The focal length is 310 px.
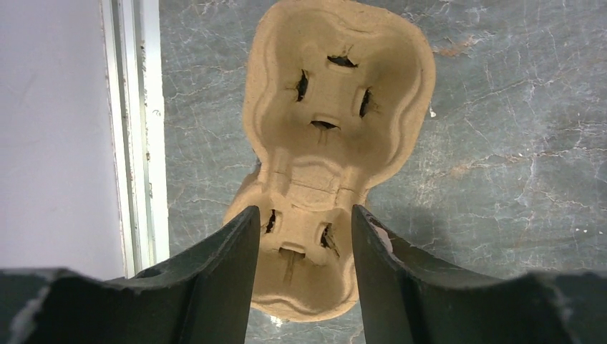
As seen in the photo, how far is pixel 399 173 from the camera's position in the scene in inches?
10.89

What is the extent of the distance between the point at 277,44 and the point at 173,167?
0.175 m

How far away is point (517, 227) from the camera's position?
286 mm

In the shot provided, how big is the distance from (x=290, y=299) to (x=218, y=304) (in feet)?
0.526

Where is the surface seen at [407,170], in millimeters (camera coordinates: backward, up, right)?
(-275, 2, 88)

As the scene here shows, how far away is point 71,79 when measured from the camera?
0.265m

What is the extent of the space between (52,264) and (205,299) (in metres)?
0.302

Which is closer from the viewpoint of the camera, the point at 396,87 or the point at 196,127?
the point at 396,87

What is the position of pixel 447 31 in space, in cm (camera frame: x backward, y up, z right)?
(-23.5, 10.9, 10.6)

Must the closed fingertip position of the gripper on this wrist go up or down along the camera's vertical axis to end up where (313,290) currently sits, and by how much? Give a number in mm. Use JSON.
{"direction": "down", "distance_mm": 73}

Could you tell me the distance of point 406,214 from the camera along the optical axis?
0.290 meters

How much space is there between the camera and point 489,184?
274 mm

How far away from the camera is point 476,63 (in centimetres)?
24.1

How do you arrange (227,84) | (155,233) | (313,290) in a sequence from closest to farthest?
(313,290) < (227,84) < (155,233)

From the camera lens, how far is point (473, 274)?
0.072 metres

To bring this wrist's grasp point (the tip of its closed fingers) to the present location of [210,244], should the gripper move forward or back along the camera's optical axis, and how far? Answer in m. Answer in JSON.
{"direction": "back", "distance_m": 0.053}

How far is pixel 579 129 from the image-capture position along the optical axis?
252mm

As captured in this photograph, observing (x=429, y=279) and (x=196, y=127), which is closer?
(x=429, y=279)

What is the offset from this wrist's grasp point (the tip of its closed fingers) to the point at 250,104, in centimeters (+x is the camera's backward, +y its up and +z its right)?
(-3.3, 5.9, -3.2)

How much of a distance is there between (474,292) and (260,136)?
16.3 centimetres

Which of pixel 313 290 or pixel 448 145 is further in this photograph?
pixel 448 145

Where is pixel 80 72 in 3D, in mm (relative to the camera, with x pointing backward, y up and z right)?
(-274, 90, -204)

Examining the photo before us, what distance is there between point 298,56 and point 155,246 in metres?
0.262

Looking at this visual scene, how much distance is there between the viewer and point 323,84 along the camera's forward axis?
216 millimetres

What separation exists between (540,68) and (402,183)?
138 mm

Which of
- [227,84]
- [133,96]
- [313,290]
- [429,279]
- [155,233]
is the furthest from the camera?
[155,233]

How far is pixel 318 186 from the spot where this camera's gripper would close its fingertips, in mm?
49
